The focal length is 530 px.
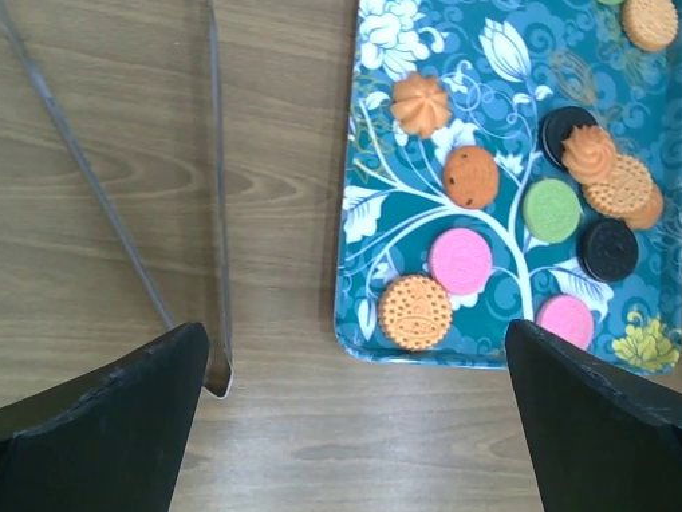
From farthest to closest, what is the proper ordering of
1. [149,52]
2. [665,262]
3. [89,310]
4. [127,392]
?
1. [665,262]
2. [149,52]
3. [89,310]
4. [127,392]

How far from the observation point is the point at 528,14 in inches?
15.05

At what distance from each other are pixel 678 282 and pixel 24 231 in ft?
1.44

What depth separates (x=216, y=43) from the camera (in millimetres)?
327

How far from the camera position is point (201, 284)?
31.2 centimetres

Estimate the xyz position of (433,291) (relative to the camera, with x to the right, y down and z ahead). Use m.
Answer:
(0.060, 0.023, 0.334)

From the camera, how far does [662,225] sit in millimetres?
396

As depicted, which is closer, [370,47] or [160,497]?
[160,497]

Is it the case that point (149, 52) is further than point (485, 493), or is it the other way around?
point (485, 493)

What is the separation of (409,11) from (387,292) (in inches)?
7.59

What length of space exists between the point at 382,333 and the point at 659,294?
0.746 feet

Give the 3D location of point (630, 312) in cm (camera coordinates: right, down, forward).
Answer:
(21.7, 4.3, 38.2)

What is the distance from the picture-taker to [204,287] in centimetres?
31.2

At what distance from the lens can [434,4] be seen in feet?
1.19

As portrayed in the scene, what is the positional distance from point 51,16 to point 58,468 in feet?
1.00

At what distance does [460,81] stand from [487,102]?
0.96 inches

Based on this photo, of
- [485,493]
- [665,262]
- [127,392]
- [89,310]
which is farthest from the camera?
[665,262]

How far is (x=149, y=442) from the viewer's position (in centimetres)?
11.1

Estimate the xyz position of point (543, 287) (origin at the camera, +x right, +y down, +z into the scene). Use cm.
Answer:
(14.4, 2.2, 36.5)

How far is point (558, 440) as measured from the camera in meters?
0.11

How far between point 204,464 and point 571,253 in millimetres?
284

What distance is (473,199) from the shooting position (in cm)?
35.2

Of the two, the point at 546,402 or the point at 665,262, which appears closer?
the point at 546,402
